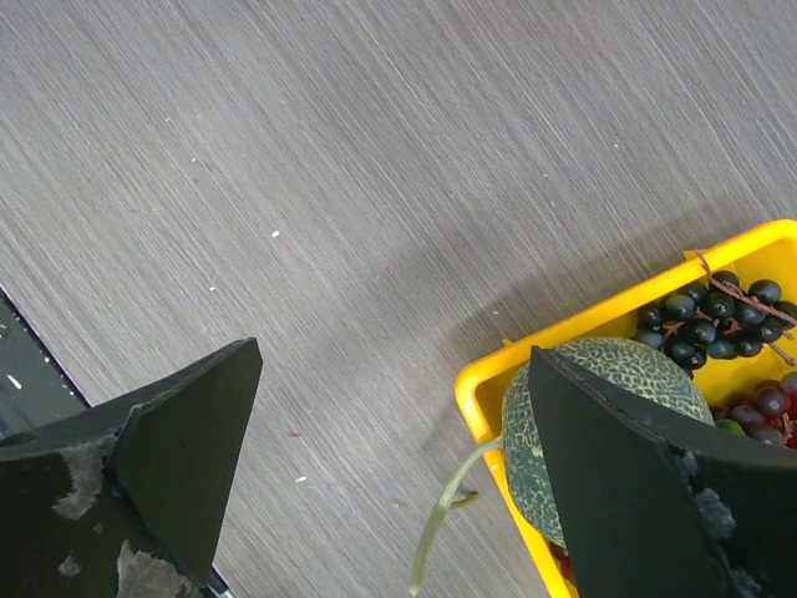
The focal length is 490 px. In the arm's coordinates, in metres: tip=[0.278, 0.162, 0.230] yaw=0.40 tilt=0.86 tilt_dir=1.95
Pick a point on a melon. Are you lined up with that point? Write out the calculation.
Melon: pixel (521, 424)
Going straight down, the gripper lands at: (390, 318)
Error right in the picture ≈ 0.068 m
Error up in the picture ≈ -0.049 m
Picture right, in the arm's axes = (cos(yaw), sin(yaw)) = (cos(0.40), sin(0.40)) = (0.921, 0.389)
Picture up, in the arm's axes = (-sin(yaw), cos(yaw)) = (-0.389, 0.921)
Move = error right × picture right + error up × picture up = 0.068 × (0.921, 0.389) + (-0.049) × (-0.389, 0.921) = (0.082, -0.019) m
Goal = tip + move = (0.278, 0.162) + (0.082, -0.019) = (0.360, 0.143) m
Distance to move = √(0.082² + (-0.019)²) = 0.084 m
Lined up (within 0.02 m)? 0.084 ≥ 0.02, so no
